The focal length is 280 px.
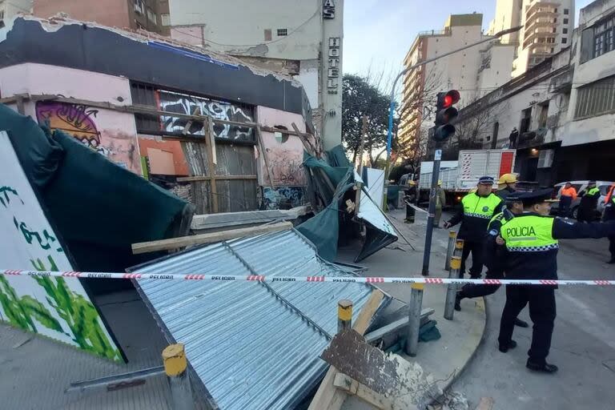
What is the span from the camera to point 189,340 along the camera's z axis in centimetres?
226

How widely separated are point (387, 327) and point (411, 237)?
6033 mm

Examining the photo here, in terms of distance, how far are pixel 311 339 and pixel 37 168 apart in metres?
3.11

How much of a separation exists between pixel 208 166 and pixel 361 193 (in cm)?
411

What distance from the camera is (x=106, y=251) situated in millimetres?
3764

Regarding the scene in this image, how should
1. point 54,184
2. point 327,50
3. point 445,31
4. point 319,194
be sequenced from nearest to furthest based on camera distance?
point 54,184 → point 319,194 → point 327,50 → point 445,31

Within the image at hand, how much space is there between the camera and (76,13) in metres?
15.3

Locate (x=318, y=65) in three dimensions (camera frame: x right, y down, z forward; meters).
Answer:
(0.61, -7.93, 15.98)

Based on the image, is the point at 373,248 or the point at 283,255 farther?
the point at 373,248

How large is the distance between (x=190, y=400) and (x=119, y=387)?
1547 millimetres

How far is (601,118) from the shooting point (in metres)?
14.0

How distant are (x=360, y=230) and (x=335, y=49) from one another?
497 inches

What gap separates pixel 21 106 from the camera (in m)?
5.30

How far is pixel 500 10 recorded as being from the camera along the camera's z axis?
68.5 meters

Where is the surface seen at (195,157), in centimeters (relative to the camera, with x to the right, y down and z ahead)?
(-290, -124, 732)

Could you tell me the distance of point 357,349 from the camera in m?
2.05

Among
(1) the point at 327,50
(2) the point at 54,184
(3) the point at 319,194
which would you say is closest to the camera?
(2) the point at 54,184

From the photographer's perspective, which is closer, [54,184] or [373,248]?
[54,184]

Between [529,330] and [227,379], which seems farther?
[529,330]

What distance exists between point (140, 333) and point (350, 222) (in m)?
4.88

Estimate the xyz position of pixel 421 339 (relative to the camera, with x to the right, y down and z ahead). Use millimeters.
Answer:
(1333, 1576, 3289)

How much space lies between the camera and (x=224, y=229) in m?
4.92

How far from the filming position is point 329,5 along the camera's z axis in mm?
15836
